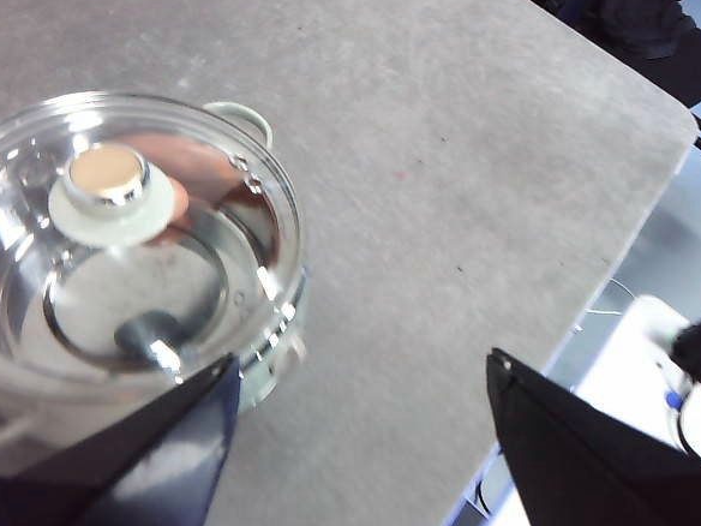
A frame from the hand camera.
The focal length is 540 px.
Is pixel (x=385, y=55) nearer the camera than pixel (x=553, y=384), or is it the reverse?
pixel (x=553, y=384)

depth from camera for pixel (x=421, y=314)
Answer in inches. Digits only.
20.8

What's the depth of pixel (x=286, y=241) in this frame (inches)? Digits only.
15.4

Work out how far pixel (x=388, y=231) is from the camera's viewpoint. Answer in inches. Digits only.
22.6

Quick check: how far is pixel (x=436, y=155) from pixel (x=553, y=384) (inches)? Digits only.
22.0

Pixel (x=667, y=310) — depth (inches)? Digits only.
24.9

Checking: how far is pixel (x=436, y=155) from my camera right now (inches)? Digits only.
25.3

